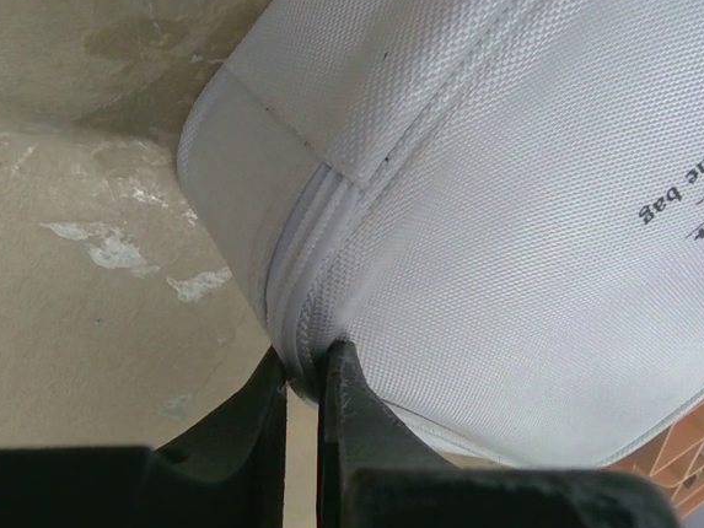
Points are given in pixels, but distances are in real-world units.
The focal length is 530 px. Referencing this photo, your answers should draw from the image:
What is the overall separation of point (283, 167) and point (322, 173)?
1.6 cm

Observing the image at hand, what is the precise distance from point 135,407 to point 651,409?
23.1cm

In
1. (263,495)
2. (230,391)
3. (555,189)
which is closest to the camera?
(263,495)

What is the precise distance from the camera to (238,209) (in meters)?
0.145

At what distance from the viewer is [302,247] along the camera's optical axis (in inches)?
4.77

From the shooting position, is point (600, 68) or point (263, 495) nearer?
point (263, 495)

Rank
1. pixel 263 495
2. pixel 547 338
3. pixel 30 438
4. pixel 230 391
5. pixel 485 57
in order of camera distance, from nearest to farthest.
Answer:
pixel 263 495 → pixel 485 57 → pixel 547 338 → pixel 30 438 → pixel 230 391

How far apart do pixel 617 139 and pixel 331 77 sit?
0.077m

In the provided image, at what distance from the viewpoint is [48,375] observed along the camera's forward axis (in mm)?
204

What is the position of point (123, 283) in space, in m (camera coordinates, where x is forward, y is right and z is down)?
(0.197, -0.086, 0.007)

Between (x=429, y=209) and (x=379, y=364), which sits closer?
(x=429, y=209)

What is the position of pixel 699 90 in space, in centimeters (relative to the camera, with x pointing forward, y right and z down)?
(13.9, 9.1, -4.6)

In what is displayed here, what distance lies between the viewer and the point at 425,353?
16.2 cm

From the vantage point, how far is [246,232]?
0.139 metres

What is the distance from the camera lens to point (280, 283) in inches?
4.91

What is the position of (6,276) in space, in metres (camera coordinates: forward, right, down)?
(0.174, -0.116, 0.004)

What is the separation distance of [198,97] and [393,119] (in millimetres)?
87

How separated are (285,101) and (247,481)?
102 mm

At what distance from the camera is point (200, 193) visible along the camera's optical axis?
16.9 cm

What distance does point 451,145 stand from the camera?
0.399ft

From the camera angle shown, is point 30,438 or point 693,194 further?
point 30,438

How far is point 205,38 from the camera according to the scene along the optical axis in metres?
0.163

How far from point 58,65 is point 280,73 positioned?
0.065 meters
